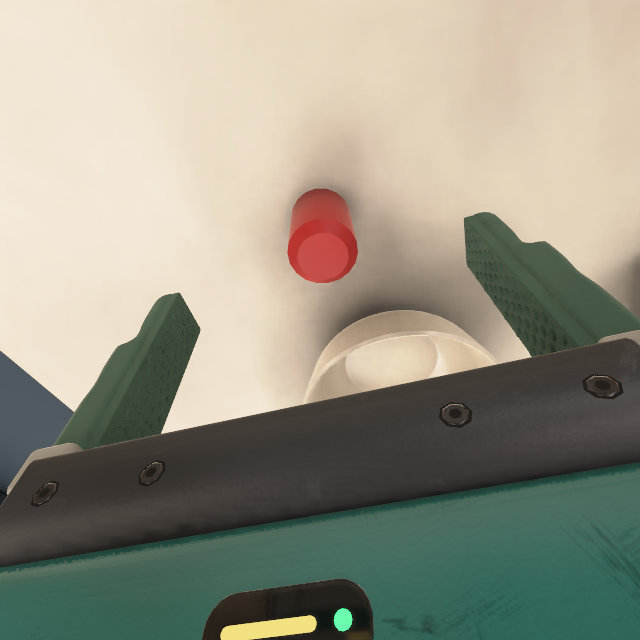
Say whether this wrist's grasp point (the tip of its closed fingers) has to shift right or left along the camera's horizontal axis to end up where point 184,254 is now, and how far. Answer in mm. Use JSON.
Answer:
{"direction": "left", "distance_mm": 68}

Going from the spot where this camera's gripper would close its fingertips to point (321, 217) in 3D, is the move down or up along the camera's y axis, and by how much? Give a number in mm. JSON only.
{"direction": "up", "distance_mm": 22}

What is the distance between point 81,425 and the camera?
101 millimetres

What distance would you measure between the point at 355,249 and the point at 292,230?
0.026 meters

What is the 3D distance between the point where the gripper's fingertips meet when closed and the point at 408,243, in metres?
0.064

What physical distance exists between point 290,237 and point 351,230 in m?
0.024

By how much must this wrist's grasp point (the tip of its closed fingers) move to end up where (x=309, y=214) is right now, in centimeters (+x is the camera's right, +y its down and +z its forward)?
(-0.4, -2.5, 0.0)

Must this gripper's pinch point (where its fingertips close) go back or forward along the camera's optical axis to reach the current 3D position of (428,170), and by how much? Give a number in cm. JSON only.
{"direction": "forward", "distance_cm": 2.1}

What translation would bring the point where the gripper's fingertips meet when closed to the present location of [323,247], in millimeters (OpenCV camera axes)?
(1, -11, -4)

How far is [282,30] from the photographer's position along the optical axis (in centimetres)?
14.3

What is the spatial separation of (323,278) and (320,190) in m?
0.045

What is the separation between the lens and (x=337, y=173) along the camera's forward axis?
173mm

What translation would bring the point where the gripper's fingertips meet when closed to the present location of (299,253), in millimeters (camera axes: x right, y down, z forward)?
(-8, -9, -3)

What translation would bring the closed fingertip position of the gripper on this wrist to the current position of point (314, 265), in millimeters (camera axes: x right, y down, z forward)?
(-3, -5, 0)

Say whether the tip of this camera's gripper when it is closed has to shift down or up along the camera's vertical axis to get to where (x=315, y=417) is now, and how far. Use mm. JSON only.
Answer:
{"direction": "down", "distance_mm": 33}

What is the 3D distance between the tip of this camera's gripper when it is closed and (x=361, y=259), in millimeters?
52

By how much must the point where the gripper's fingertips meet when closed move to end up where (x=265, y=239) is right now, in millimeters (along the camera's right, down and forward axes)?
(-27, -23, 38)

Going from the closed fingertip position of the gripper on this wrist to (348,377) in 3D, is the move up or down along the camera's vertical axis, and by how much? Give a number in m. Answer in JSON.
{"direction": "down", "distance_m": 0.051}

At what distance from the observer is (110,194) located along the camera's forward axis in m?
0.176

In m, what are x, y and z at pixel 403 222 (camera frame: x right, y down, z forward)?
(0.040, -0.047, 0.187)
